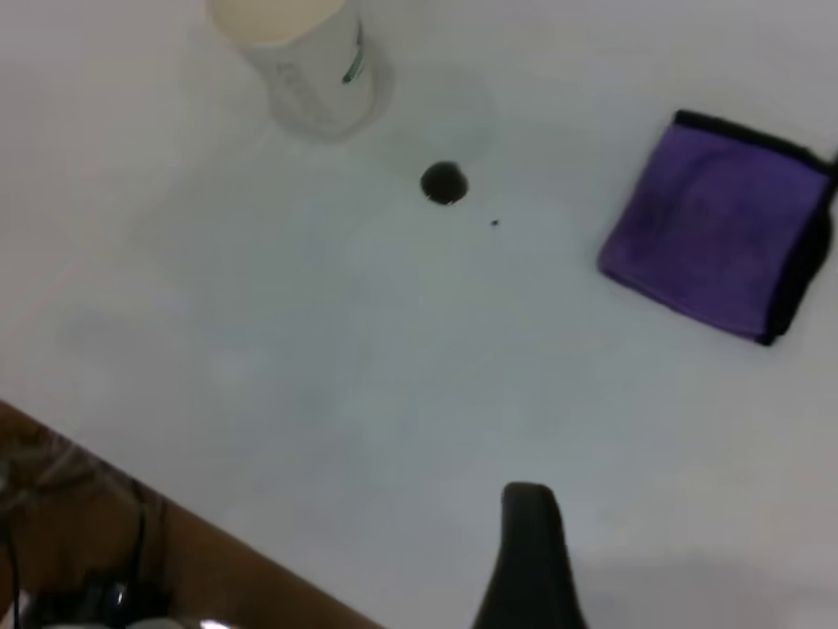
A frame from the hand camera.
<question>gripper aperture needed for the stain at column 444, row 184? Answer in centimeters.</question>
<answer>Around 3.0 centimeters.</answer>
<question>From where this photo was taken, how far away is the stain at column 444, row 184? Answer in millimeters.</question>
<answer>Around 520 millimeters.</answer>
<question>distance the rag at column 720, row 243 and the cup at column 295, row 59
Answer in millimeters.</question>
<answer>Around 266 millimeters.</answer>
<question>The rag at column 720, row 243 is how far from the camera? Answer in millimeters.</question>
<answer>Around 469 millimeters.</answer>
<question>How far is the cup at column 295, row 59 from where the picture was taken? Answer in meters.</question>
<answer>Around 0.447 meters.</answer>
